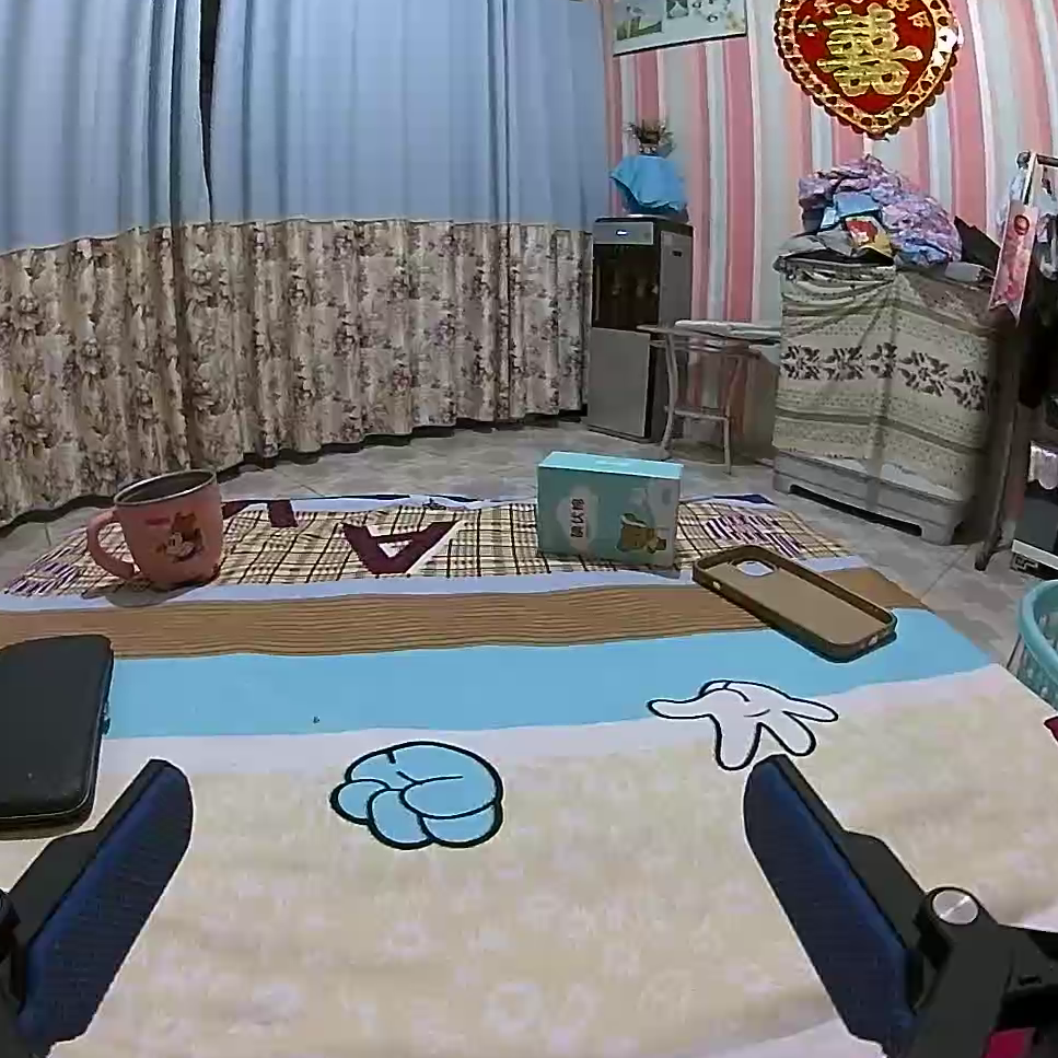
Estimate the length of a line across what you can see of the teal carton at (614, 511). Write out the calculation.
True size ≈ 11.1 cm
Opposite edges: (535, 504), (679, 517)
Size in pixels = √((679 − 535)² + (517 − 504)²) = 145 px
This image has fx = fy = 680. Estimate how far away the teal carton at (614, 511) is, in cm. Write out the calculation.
Depth = focal length × true size / size in pixels = 680 × 11.1 / 145 = 52.1 cm
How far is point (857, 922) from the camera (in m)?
0.066
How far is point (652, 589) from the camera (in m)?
0.464
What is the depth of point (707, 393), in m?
2.757
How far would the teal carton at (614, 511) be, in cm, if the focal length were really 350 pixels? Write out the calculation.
Depth = focal length × true size / size in pixels = 350 × 11.1 / 145 = 26.8 cm
